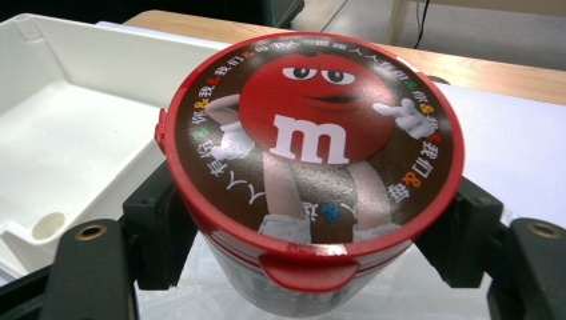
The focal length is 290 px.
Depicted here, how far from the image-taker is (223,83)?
0.264ft

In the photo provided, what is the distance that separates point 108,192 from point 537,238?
179 mm

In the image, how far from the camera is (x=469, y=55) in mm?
1560

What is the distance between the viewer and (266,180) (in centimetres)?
6.3

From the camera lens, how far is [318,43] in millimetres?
92

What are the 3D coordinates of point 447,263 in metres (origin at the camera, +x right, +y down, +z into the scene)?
(0.044, 0.027, 0.076)

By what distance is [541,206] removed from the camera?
21.7 cm

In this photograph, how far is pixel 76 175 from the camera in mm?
275

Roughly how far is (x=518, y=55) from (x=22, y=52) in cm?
199.6

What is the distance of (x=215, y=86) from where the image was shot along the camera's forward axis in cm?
8.0

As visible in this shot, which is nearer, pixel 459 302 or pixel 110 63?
pixel 459 302

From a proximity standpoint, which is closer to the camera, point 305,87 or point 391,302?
point 305,87

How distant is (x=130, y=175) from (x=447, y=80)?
1.205 ft

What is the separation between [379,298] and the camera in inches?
7.19

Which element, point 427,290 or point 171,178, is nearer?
point 171,178

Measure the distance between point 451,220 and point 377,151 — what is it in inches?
1.11

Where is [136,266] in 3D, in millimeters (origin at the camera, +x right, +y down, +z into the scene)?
(-35, 25, 69)

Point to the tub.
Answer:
(314, 126)
